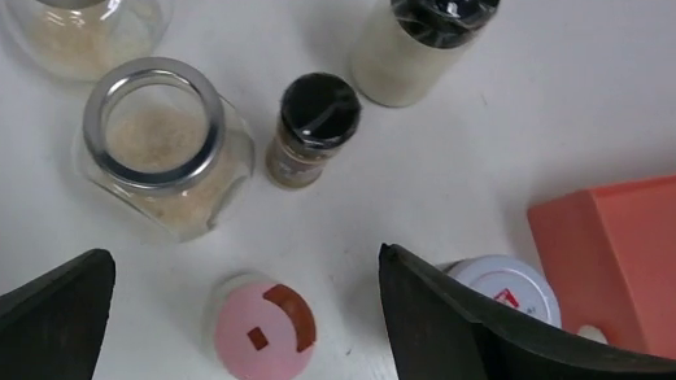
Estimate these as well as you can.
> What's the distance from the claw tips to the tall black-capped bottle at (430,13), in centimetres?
Around 19.0 centimetres, I'd say.
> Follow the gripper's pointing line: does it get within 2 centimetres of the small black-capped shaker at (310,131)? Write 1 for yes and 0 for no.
0
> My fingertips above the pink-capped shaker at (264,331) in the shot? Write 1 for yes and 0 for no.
1.
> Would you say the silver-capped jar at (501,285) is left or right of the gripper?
Right, I think.
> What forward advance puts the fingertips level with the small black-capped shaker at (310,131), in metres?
Approx. 0.103 metres.
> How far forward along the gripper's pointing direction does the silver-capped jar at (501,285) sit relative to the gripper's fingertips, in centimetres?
Looks like 4.4 centimetres.
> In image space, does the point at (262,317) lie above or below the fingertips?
In the image, the point at (262,317) is below the fingertips.
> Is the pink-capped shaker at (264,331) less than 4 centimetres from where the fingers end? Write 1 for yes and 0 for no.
0
